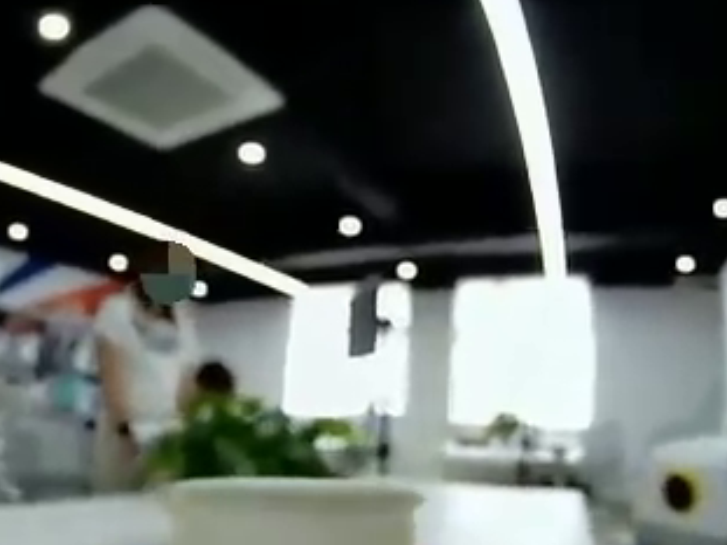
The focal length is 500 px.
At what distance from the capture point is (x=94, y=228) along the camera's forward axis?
5132 mm

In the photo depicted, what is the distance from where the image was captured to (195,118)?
2.504m

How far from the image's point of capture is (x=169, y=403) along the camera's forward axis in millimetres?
1503

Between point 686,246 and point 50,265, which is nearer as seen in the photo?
point 686,246

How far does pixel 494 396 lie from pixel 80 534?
5017 mm

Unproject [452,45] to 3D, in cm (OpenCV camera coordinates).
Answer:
(50.8, -121.7, 245.3)

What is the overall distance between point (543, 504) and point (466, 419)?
4044mm

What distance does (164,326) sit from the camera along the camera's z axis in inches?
61.90

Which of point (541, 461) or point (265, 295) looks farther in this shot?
point (265, 295)

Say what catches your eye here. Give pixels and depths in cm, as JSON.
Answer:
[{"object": "green potted plant", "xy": [239, 443], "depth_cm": 66.3}]

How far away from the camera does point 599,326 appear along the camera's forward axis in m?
5.036

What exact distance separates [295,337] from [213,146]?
332.4 cm

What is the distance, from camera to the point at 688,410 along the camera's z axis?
434.5 centimetres

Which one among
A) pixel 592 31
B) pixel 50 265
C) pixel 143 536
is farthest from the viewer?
pixel 50 265

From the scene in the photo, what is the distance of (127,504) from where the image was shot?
40.74 inches

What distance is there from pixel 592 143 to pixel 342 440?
323.4 cm

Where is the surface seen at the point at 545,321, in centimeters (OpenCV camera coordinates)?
(204.4, 47.9, 529.1)

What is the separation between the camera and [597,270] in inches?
205.46
